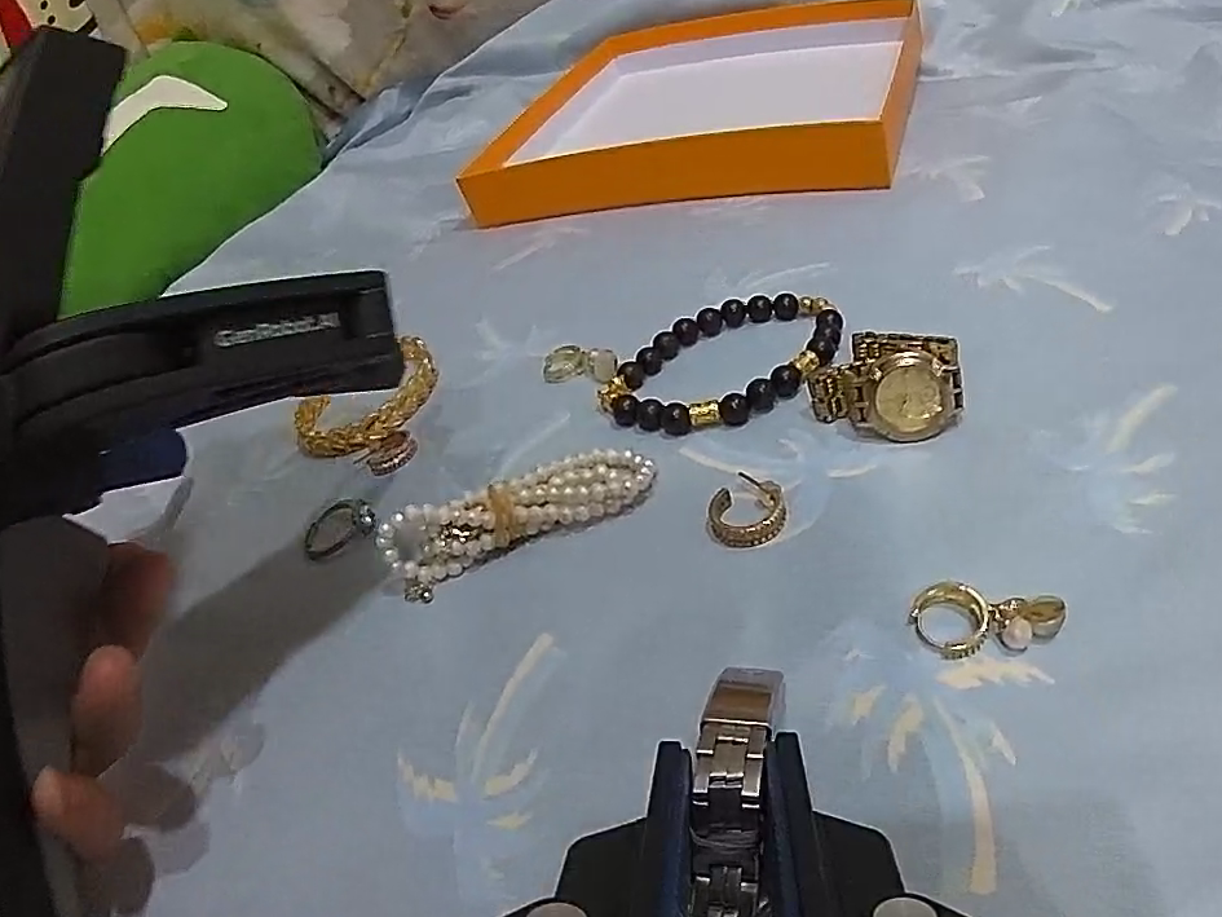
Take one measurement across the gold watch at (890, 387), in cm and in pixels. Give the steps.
Real size ≈ 3.9 cm
Edge pixels: (807, 382), (962, 392)
Apparent size = √((962 - 807)² + (392 - 382)²) = 155 px
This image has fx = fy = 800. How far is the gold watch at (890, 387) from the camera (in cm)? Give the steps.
Depth = focal length · real size / apparent size = 800 · 3.9 / 155 = 20.1 cm
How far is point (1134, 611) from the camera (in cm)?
14.3
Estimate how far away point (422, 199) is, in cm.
40.7
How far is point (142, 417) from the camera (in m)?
0.12
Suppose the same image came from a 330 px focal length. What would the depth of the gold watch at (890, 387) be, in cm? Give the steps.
Depth = focal length · real size / apparent size = 330 · 3.9 / 155 = 8.3 cm
